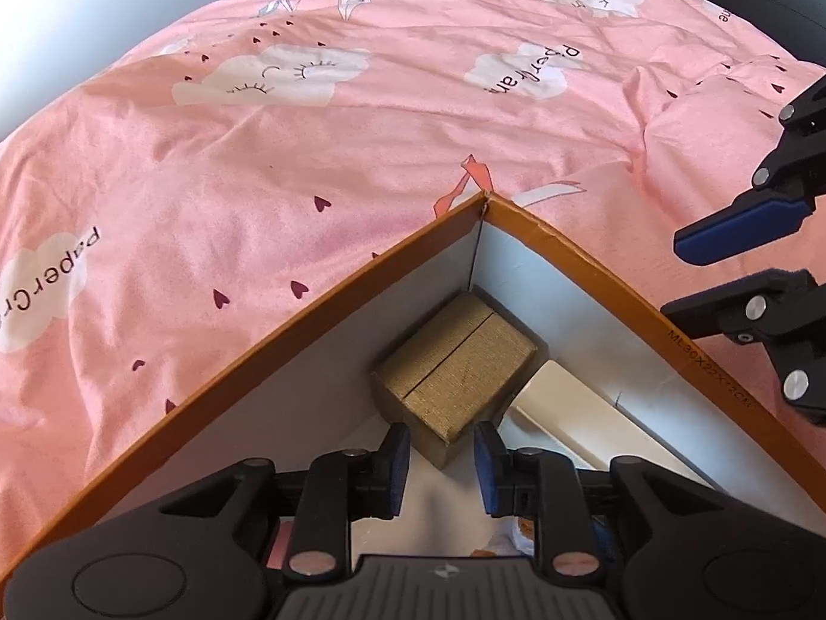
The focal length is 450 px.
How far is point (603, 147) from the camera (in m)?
0.352
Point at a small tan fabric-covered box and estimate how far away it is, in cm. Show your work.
Position in the image: (457, 373)
Opposite edges: (418, 327), (498, 420)
Size in the image = sqrt((498 - 418)^2 + (420 - 327)^2) = 123 px
Physical size ≈ 5.4 cm
Depth = focal length * physical size / size in the image = 450 * 5.4 / 123 = 19.8 cm
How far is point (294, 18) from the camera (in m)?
0.525
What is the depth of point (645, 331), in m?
0.143
